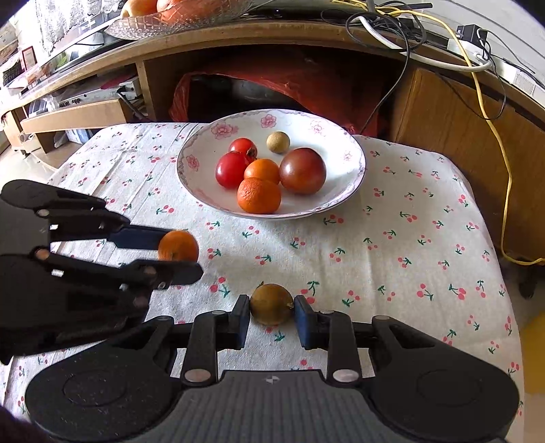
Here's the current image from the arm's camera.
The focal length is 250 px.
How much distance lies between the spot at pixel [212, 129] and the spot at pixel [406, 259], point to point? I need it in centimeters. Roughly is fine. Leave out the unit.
24
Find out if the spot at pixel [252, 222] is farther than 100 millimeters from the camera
yes
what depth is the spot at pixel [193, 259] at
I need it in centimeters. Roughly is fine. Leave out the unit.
17
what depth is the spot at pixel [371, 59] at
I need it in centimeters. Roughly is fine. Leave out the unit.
40
